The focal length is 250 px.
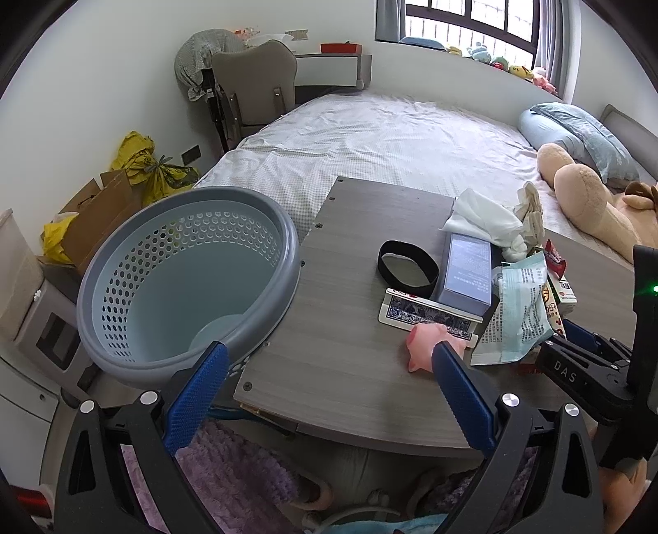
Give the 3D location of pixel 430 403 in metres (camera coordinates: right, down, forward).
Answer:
(0.073, 0.089, 0.157)

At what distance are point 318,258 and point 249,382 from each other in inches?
5.18

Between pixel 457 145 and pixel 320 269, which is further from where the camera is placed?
pixel 457 145

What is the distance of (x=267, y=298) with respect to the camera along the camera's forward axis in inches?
7.38

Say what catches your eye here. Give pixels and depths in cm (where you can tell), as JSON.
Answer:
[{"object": "window", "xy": [469, 20]}, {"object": "bed", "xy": [391, 136], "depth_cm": 70.3}]

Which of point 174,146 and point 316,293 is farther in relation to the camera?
point 174,146

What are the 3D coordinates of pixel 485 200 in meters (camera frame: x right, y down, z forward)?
(0.163, -0.084, 0.221)

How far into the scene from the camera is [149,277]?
0.31 metres

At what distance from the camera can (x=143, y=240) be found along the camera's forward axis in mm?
280

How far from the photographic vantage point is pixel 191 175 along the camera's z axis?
1071 mm

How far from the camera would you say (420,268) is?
236mm

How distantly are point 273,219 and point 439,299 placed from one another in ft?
0.61

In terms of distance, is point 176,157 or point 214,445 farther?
point 176,157

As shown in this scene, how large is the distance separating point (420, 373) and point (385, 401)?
34 millimetres

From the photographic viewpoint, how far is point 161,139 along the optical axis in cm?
102.7

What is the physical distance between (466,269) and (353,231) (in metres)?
0.13

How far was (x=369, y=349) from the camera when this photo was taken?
0.612 ft

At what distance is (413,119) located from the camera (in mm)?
863
